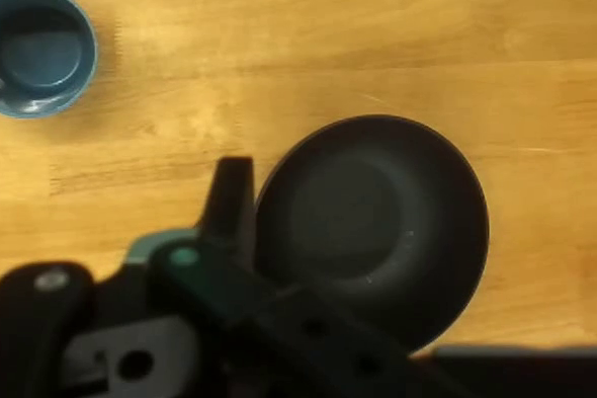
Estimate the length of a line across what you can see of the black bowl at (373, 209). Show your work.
Physical size ≈ 16.2 cm
Edges: (277, 167), (481, 269)
Size in pixels = √((481 - 277)² + (269 - 167)²) = 228 px
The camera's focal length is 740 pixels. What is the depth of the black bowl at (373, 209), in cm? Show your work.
Distance from the camera = focal length · physical size / size in pixels = 740 · 16.2 / 228 = 52.6 cm
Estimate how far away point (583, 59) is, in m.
0.606
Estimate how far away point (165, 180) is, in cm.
53.1
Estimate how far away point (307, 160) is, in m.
0.518
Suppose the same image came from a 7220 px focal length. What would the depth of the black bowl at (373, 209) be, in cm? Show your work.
Distance from the camera = focal length · physical size / size in pixels = 7220 · 16.2 / 228 = 513.0 cm
